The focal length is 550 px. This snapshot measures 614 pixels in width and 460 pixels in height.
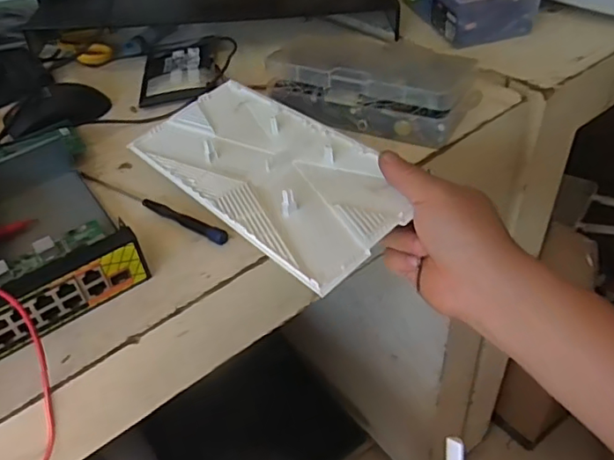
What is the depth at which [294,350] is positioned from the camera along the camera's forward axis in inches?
43.91

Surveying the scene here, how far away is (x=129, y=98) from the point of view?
23.24 inches

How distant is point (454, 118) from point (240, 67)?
10.25 inches

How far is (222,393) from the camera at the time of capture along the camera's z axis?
1.096 m

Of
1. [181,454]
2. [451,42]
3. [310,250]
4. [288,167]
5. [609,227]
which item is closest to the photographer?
[310,250]

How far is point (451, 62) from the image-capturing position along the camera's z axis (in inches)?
19.47

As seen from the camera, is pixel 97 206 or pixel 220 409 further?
pixel 220 409

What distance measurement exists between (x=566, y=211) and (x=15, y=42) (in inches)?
34.38

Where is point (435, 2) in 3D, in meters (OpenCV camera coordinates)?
(0.143, -0.254, 0.622)

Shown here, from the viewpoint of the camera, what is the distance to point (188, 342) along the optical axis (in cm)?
39.5

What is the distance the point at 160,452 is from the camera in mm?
1037

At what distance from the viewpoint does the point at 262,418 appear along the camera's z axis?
1099 mm

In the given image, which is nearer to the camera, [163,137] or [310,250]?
[310,250]

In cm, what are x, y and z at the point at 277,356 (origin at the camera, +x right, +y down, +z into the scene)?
(-6.0, 25.6, 111.9)

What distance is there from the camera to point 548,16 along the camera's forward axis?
64.1cm

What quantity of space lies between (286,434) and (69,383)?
0.817 m

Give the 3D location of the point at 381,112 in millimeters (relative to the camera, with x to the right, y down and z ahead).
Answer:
(65, -103, 484)

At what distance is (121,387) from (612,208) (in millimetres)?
873

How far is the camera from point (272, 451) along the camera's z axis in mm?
1084

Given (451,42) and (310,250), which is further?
(451,42)

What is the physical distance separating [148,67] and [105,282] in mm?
343

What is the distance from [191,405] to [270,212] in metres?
0.781

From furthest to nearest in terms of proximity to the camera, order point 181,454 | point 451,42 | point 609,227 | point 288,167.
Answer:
point 181,454
point 609,227
point 451,42
point 288,167
